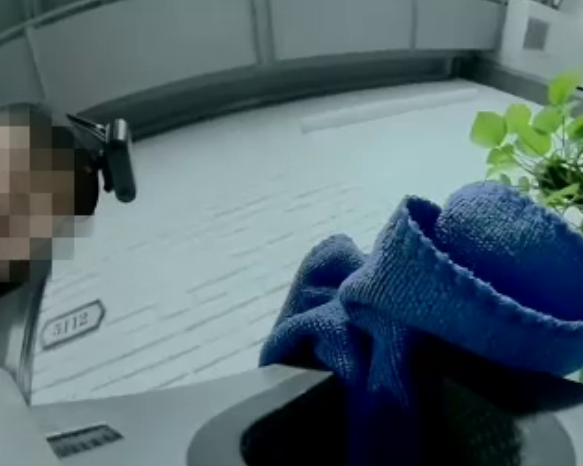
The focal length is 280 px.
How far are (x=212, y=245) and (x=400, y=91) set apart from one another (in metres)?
2.173

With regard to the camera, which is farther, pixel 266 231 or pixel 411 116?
pixel 411 116

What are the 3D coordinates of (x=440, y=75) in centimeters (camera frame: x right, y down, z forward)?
(159.7, -182.1, 257.7)

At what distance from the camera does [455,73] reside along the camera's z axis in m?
2.591

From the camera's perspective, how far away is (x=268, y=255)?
101.4 cm

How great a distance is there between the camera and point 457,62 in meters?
2.500

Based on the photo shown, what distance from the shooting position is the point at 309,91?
2346 millimetres

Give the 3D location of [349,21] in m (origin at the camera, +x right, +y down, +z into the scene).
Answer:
(0.335, -1.572, 1.746)

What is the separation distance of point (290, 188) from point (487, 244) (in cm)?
124.4

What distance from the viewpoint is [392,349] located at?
82 mm

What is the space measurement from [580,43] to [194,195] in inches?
198.98

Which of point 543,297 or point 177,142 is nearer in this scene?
point 543,297

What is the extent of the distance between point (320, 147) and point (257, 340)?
1131 millimetres

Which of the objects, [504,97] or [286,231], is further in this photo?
[504,97]

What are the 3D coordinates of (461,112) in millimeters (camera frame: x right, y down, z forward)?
(1286, -963, 1800)

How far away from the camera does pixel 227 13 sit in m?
1.526

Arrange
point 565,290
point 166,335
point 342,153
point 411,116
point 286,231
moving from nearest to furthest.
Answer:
point 565,290 < point 166,335 < point 286,231 < point 342,153 < point 411,116

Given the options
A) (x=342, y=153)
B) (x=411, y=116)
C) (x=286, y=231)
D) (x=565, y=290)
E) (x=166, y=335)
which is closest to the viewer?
(x=565, y=290)

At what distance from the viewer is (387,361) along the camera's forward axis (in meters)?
0.083

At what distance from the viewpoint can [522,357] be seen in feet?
0.195

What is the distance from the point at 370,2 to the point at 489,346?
2433 millimetres

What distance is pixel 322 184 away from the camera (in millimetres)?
1283

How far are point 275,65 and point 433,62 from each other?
1771 mm
